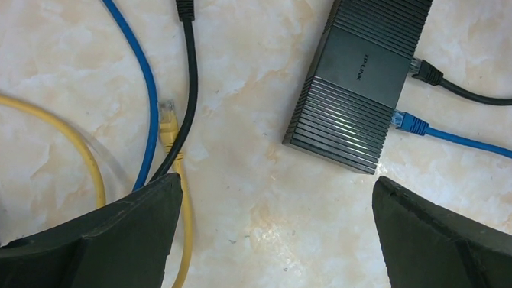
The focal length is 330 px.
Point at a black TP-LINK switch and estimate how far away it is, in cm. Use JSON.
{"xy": [345, 105], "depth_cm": 23.2}
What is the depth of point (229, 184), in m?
0.246
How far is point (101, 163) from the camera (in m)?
0.233
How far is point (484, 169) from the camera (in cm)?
27.6
